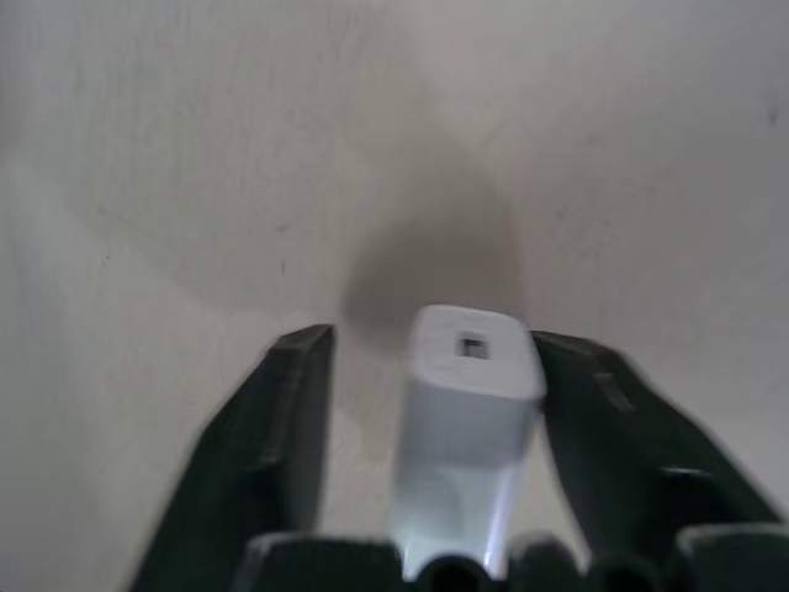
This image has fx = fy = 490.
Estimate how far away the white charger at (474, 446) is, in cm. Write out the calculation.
Real size ~ 2.2 cm
Edge pixels: (399, 437), (524, 452)
Apparent size = sqrt((524 - 399)**2 + (452 - 437)**2) = 126 px
Distance from the camera = focal length * real size / apparent size = 490 * 2.2 / 126 = 8.6 cm
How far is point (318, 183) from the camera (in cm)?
10.8
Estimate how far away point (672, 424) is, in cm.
6.9
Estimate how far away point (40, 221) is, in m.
0.123
